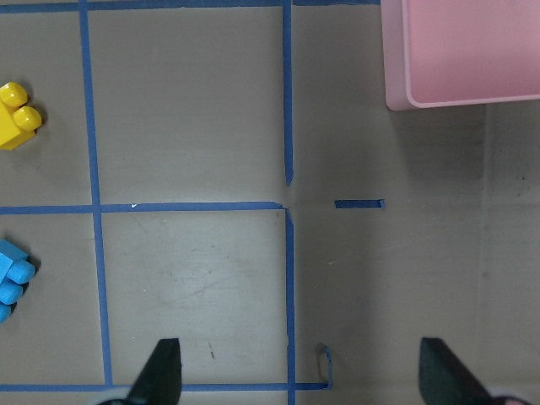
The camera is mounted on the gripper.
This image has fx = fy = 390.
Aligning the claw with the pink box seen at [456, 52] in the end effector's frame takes 20.2 centimeters right and 20.0 centimeters up.
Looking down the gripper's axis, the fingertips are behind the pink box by 32.4 centimeters.
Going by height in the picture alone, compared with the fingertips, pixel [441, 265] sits higher.
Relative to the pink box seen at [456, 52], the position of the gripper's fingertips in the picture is lower.
